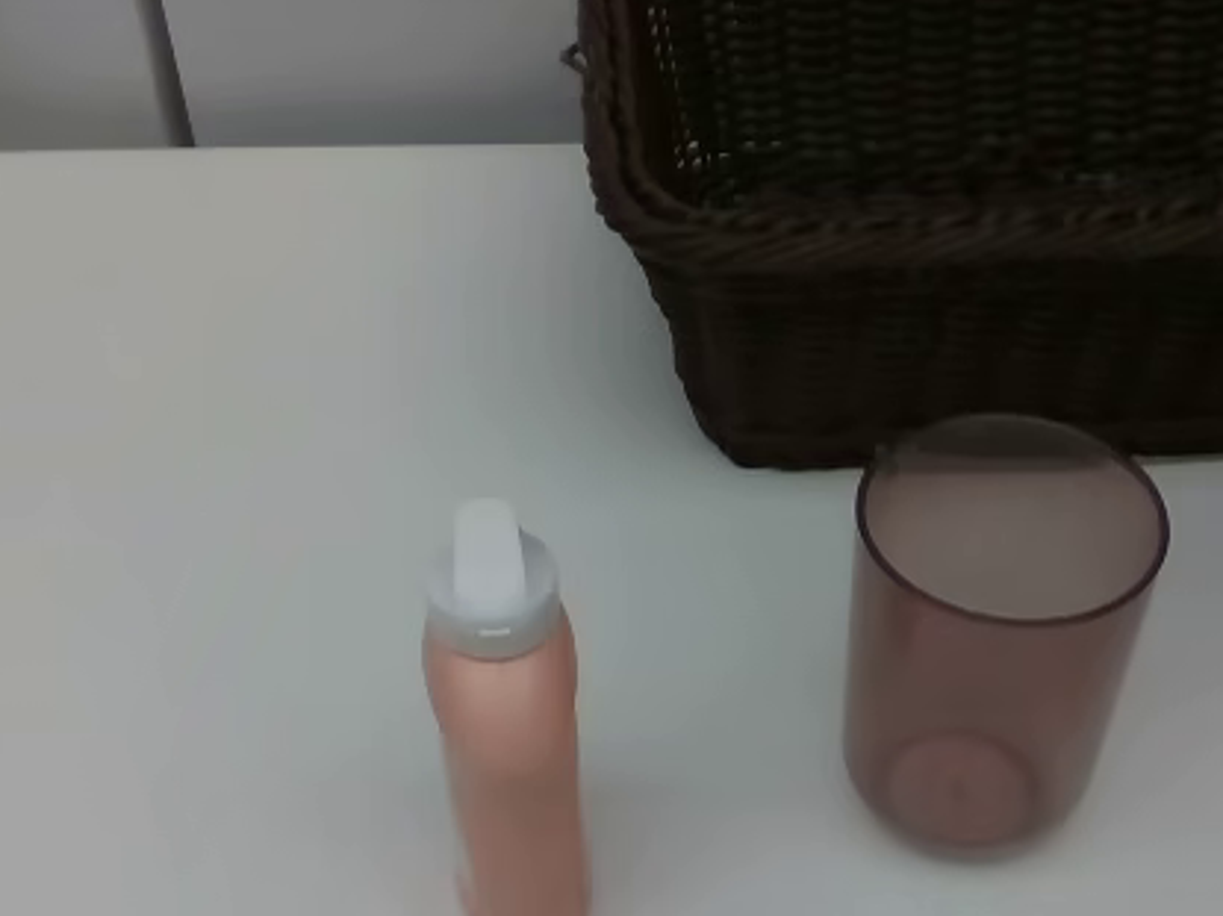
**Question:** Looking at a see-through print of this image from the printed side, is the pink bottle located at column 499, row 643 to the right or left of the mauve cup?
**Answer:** left

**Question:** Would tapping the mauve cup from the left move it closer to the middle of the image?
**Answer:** no

